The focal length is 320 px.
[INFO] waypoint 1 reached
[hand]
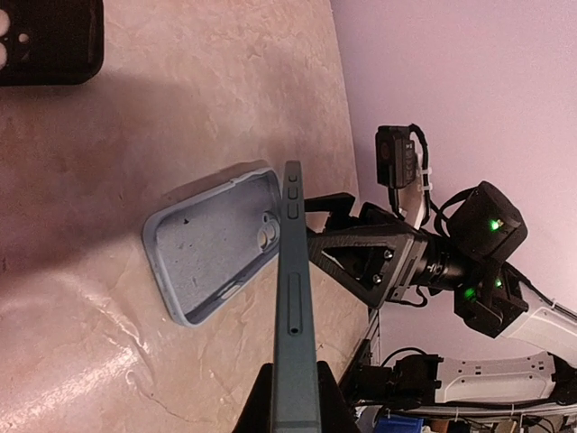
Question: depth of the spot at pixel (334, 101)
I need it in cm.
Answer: About 48.6 cm

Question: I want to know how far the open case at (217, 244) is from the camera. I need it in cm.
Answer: About 22.8 cm

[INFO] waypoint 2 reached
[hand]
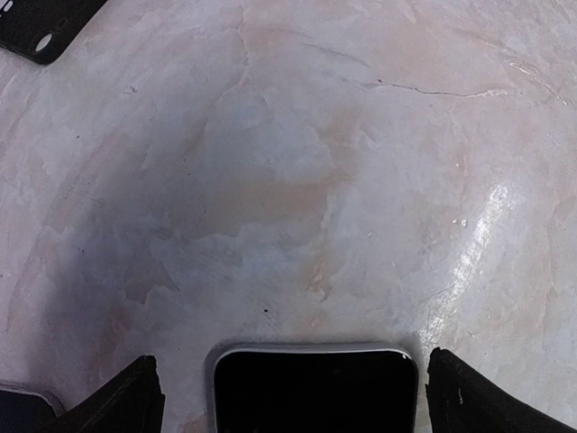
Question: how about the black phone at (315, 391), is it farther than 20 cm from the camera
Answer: Nope

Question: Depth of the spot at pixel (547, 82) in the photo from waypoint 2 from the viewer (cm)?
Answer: About 11.9 cm

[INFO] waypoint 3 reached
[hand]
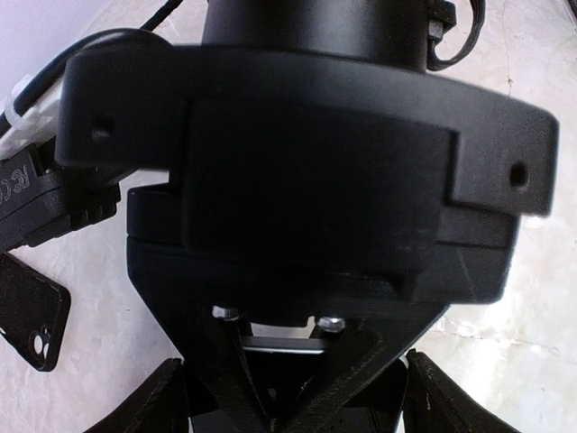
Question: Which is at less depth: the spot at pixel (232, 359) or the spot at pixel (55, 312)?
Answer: The spot at pixel (232, 359)

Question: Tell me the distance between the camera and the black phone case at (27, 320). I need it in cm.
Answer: About 20.6 cm

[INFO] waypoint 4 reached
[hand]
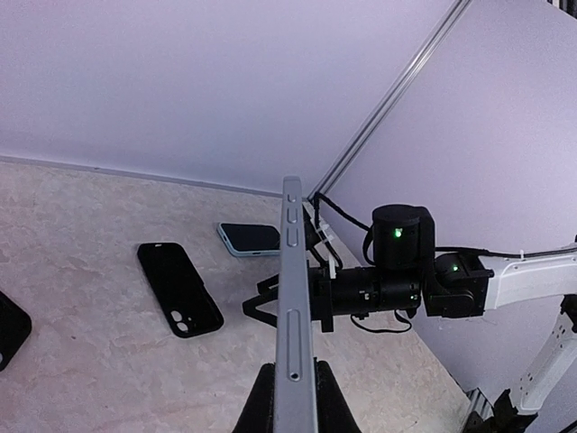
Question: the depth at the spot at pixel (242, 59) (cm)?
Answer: About 53.0 cm

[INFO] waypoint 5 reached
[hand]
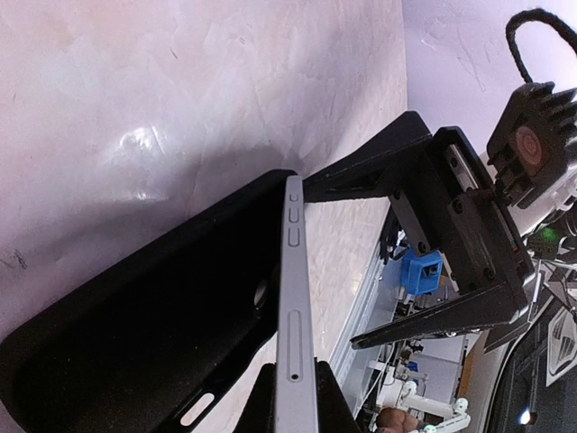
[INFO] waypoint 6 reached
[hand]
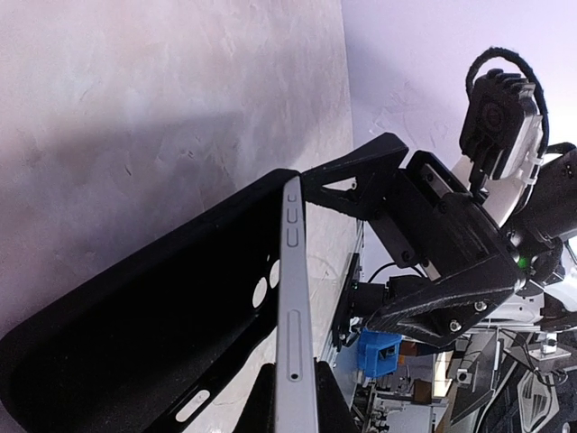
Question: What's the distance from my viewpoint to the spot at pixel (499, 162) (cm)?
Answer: About 13.5 cm

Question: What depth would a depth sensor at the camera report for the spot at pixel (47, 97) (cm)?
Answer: About 6.7 cm

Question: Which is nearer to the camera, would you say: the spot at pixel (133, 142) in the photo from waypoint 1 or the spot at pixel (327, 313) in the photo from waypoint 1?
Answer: The spot at pixel (133, 142) in the photo from waypoint 1

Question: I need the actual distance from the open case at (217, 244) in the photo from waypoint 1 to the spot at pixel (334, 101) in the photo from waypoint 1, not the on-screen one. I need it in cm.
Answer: About 35.2 cm

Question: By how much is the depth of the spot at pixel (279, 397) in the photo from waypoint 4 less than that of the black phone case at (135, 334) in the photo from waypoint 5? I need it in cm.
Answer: 2.2 cm

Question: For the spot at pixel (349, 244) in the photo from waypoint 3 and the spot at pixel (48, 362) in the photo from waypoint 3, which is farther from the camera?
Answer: The spot at pixel (48, 362) in the photo from waypoint 3

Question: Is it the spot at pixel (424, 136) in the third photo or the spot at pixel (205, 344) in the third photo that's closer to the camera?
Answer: The spot at pixel (424, 136) in the third photo

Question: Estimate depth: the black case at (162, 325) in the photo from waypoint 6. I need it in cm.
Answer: About 10.0 cm

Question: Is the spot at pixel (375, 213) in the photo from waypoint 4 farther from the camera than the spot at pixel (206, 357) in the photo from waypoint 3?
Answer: Yep

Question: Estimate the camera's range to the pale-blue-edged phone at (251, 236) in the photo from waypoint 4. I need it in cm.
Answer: About 59.6 cm

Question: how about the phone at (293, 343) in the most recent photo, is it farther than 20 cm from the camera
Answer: Nope

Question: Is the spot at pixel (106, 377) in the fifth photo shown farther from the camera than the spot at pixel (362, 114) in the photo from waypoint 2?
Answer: Nope

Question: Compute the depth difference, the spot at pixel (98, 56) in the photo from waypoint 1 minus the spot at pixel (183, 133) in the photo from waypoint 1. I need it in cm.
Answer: About -7.1 cm

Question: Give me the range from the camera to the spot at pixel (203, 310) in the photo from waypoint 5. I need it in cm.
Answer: About 10.7 cm

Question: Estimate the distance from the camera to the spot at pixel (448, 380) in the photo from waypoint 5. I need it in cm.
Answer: About 292.5 cm

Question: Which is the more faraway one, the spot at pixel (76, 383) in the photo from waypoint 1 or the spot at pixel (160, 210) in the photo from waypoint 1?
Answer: The spot at pixel (160, 210) in the photo from waypoint 1

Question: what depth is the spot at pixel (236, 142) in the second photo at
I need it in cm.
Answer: About 12.3 cm

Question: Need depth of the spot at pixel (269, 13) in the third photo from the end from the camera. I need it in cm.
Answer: About 48.7 cm

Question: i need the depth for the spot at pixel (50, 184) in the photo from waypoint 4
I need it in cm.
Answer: About 39.2 cm

